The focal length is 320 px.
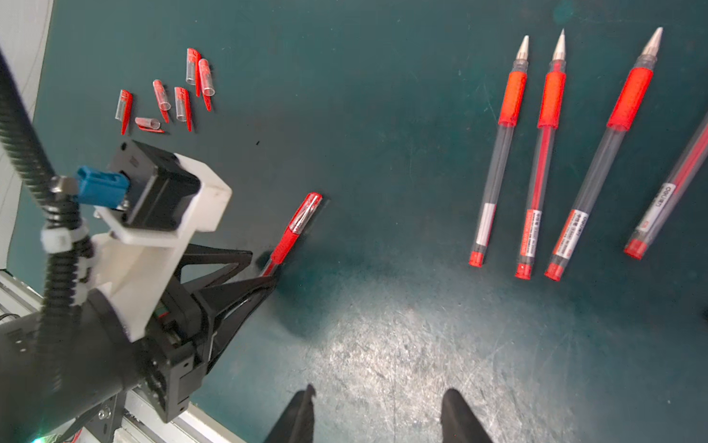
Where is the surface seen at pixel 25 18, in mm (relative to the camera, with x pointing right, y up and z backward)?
(-515, 295, -540)

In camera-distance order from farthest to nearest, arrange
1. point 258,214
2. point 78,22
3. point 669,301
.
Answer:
1. point 78,22
2. point 258,214
3. point 669,301

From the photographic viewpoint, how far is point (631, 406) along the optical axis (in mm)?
158

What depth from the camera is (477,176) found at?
208 mm

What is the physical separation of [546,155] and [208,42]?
34.9 centimetres

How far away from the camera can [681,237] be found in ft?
0.51

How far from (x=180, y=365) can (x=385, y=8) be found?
0.27 meters

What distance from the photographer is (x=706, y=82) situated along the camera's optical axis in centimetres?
15.6

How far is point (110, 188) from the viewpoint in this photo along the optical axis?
14.7cm

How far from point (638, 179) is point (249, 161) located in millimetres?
291

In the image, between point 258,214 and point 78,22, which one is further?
point 78,22

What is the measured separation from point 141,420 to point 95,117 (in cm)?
36.9

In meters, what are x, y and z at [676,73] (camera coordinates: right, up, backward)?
(0.171, 0.073, -0.162)

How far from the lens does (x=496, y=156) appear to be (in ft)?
0.67

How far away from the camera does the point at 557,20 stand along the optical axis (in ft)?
0.64

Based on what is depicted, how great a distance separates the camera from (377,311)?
9.14 inches

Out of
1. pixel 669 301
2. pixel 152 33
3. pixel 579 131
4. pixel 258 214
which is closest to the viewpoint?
pixel 669 301

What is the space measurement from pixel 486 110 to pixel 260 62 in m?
0.22

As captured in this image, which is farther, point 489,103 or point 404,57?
point 404,57

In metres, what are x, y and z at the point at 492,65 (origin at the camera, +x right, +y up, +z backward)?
(0.092, 0.096, -0.210)

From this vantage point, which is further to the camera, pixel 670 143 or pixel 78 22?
pixel 78 22

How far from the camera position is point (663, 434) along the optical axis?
0.15 m

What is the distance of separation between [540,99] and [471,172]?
0.186 ft
